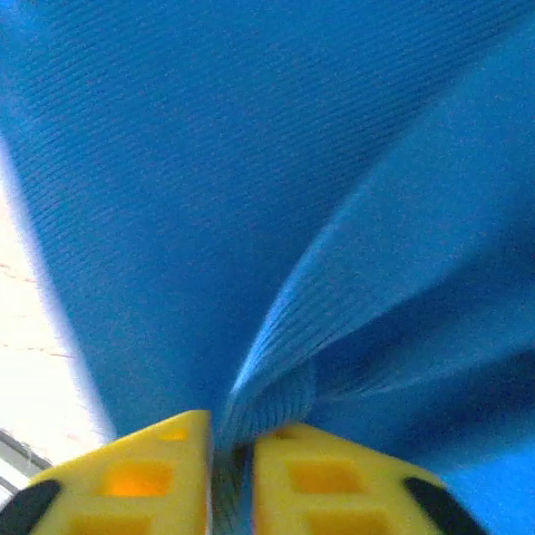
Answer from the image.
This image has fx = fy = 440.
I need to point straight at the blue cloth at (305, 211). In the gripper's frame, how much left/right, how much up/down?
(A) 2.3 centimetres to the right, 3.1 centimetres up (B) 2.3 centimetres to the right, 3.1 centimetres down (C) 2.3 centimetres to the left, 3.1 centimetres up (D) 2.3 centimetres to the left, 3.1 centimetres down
(A)
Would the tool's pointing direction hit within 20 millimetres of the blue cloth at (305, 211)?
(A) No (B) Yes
(A)
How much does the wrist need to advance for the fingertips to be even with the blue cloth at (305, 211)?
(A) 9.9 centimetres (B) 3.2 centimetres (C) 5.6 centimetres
(C)
